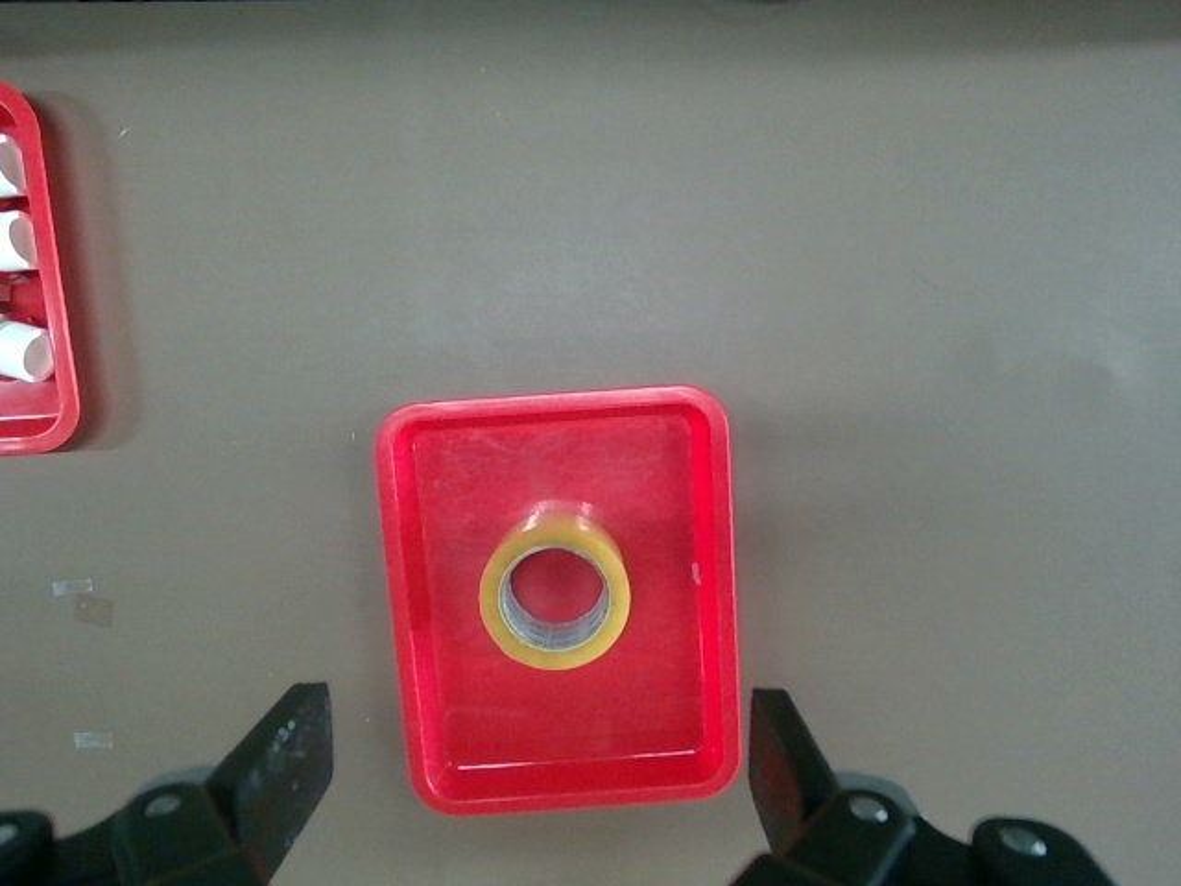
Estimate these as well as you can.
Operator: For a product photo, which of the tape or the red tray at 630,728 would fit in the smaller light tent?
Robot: The tape
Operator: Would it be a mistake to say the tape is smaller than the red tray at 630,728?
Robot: No
